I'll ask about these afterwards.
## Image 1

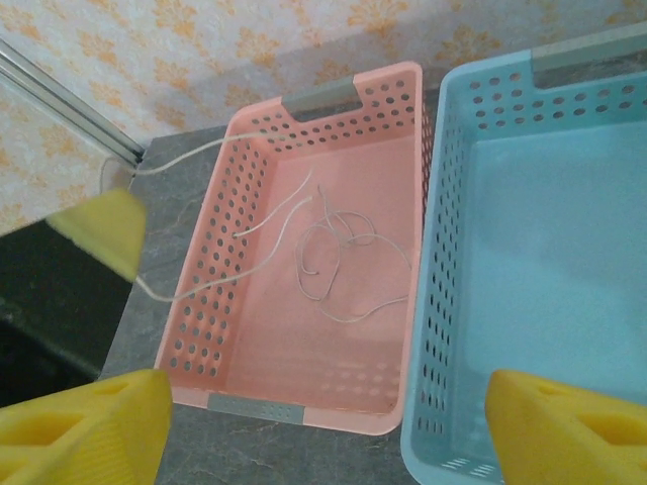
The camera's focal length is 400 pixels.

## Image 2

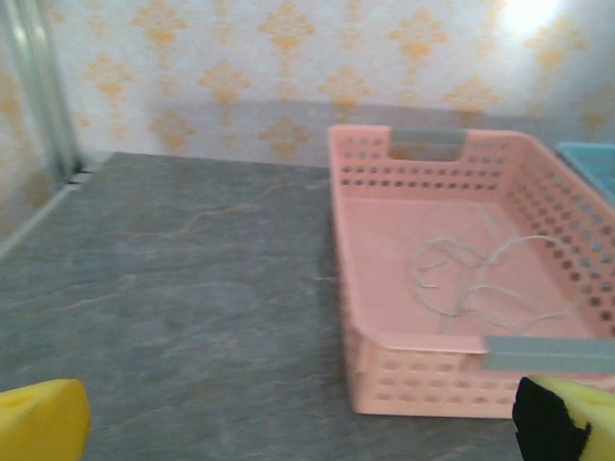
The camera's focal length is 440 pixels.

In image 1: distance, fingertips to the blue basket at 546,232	10.8 inches.
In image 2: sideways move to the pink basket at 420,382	Right 2.7 inches.
